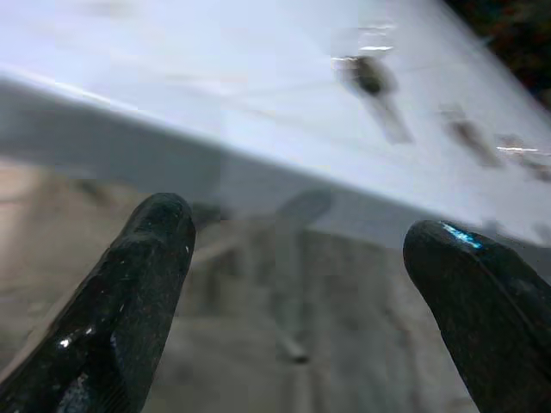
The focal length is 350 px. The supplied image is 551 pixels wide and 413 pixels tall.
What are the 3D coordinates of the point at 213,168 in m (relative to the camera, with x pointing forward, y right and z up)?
(0.169, -0.032, 0.018)

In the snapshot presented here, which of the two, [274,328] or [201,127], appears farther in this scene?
[274,328]

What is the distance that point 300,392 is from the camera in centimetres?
83.8

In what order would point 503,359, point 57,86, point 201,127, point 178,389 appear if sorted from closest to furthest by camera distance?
point 503,359 → point 57,86 → point 201,127 → point 178,389

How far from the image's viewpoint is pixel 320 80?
0.753ft

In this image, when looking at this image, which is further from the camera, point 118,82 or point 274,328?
point 274,328

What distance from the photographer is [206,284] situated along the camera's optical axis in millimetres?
870

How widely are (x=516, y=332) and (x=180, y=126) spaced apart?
0.134m

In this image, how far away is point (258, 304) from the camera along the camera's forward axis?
0.906 meters

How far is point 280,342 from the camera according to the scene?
0.876 meters

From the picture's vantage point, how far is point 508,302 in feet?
0.211

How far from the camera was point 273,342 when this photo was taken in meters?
0.870

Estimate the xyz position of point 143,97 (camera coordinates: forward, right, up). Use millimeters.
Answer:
(145, -57, 45)

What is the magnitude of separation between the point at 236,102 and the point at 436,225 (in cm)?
12.0

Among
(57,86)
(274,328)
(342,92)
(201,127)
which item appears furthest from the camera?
(274,328)

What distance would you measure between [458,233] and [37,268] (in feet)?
2.990

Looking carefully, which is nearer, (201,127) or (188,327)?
(201,127)

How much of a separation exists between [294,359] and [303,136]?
2.650 ft

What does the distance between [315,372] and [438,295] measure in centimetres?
89.1

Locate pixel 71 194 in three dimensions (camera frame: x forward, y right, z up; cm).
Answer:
(85.4, -51.4, 2.5)

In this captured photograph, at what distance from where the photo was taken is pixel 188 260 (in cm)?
9.6

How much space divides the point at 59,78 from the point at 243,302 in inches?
32.14

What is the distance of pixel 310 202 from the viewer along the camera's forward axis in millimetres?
171
